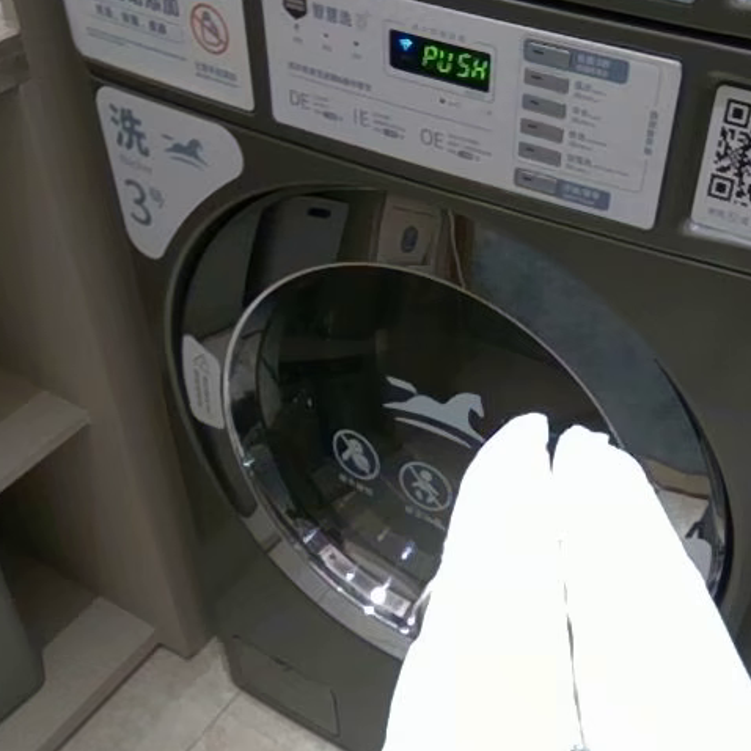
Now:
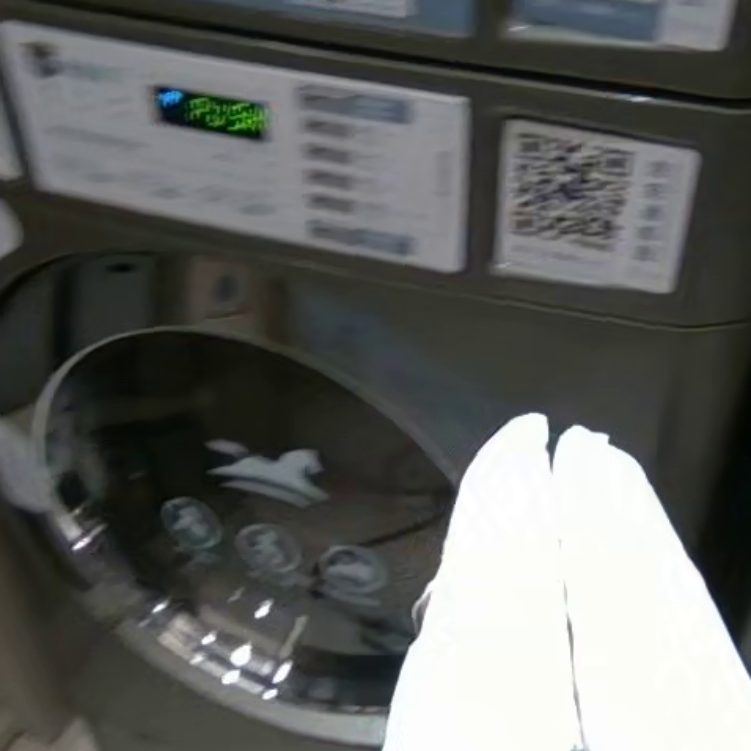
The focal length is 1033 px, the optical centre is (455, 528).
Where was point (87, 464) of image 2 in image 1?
[265, 392]
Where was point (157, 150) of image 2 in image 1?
[385, 92]
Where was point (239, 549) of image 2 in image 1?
[397, 485]
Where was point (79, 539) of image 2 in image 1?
[245, 463]
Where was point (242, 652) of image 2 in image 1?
[380, 592]
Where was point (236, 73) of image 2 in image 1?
[469, 23]
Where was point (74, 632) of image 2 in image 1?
[228, 555]
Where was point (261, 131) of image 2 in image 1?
[484, 80]
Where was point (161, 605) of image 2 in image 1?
[311, 536]
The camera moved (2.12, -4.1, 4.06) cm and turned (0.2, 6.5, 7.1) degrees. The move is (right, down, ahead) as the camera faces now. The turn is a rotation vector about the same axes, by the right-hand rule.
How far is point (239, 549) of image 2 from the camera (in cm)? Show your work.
Match in image 1: (397, 485)
Lens distortion: small
Without the rotation = (397, 485) rotated by (-0.2, -6.5, -7.1) degrees = (274, 503)
Parallax in y = 503 − 549 = -46 px
Pixels from centre = 503 − 528 = -25 px
Depth = (focal length × move down − pixels from centre × move ahead) / parallax = (1033 × (-4.1) − (-25) × 4.06) / (-46) = (-4235.3 − (-101.5)) / (-46) = -4133.8 / (-46) = 89.9 cm
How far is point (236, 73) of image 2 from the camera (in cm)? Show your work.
Match in image 1: (469, 23)
Lens distortion: small
Without the rotation = (469, 23) rotated by (-0.2, -6.5, -7.1) degrees = (289, 33)
Parallax in x = 289 − 236 = 53 px
Pixels from centre = 289 − 455 = -166 px
Depth = (focal length × move right − pixels from centre × move ahead) / parallax = (1033 × 2.12 − (-166) × 4.06) / 53 = (2189.96 − (-673.96)) / 53 = 2863.92 / 53 = 54.0 cm
